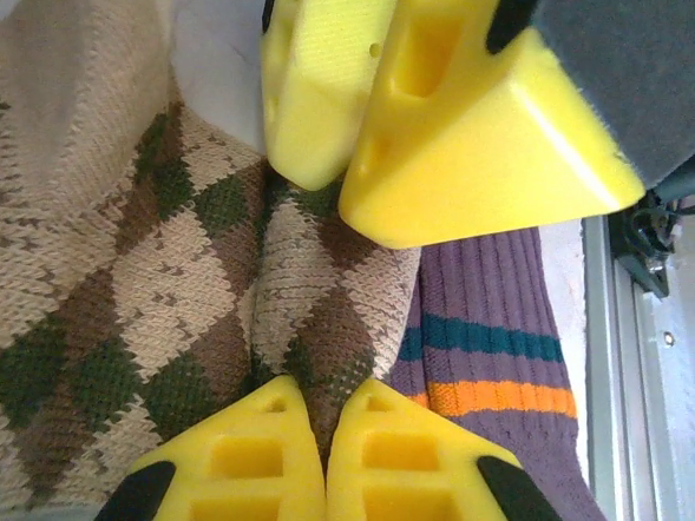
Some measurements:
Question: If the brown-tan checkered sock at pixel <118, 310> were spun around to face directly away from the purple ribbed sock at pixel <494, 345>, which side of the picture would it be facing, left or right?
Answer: left

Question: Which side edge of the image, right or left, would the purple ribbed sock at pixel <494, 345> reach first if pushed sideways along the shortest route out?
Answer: right

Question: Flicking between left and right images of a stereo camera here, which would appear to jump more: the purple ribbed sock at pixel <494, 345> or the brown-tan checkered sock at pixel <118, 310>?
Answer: the brown-tan checkered sock

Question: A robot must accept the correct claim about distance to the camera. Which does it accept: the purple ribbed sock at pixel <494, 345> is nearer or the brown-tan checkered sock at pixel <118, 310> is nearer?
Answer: the brown-tan checkered sock is nearer

